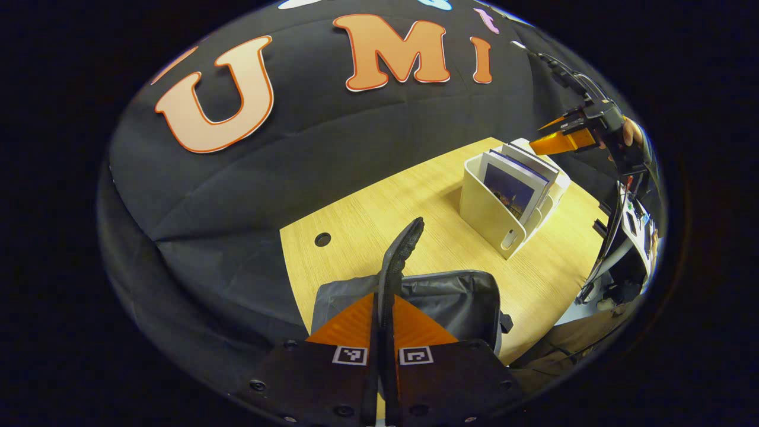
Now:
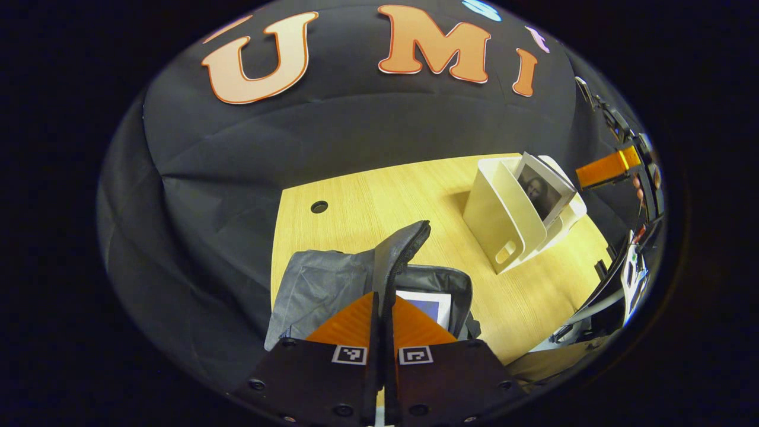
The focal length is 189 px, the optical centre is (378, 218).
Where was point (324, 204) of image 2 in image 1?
[326, 235]
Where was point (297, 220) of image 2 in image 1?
[306, 256]
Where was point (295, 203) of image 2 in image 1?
[297, 240]
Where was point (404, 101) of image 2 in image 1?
[376, 117]
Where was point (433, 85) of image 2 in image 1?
[401, 93]
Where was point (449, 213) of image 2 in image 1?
[446, 215]
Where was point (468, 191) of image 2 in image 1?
[458, 189]
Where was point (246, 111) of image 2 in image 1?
[222, 159]
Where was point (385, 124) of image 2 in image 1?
[362, 143]
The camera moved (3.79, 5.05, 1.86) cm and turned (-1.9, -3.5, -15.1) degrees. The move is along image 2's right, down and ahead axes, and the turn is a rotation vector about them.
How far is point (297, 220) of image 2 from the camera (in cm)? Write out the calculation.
Same point in image 1: (306, 256)
Lens distortion: too large to triangulate
Depth by eye: about 55.5 cm
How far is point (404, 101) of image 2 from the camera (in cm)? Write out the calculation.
Same point in image 1: (376, 117)
Lens distortion: too large to triangulate
Depth by eye: about 47.0 cm
